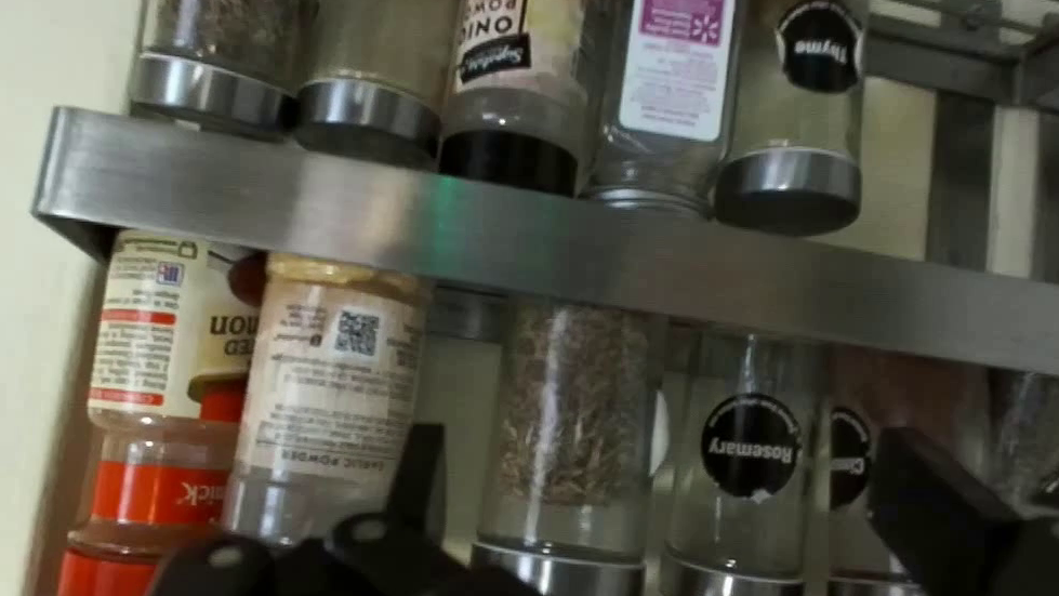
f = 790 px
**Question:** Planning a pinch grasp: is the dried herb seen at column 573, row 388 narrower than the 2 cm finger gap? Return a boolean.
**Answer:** false

